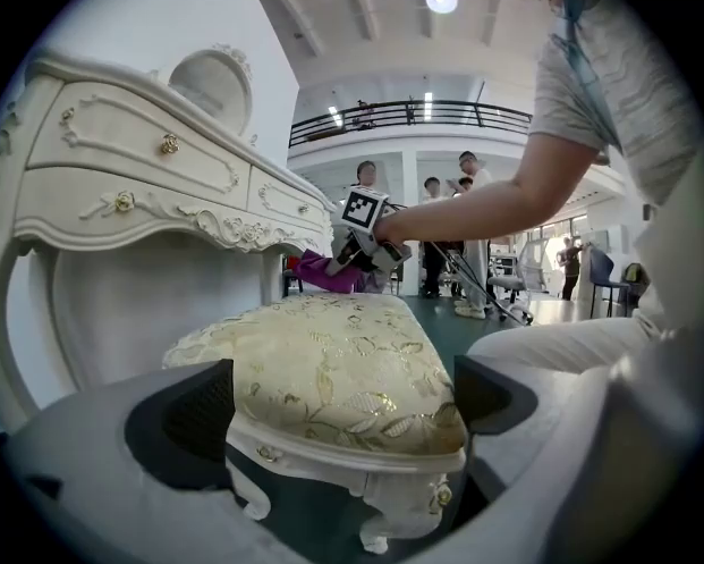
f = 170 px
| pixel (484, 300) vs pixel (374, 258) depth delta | 118.9 cm |
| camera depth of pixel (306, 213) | 55.2 cm |
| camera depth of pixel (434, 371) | 10.3 cm |
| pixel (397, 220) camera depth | 29.1 cm |
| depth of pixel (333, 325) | 17.4 cm |
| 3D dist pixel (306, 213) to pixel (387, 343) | 53.5 cm |
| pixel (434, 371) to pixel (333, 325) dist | 10.5 cm |
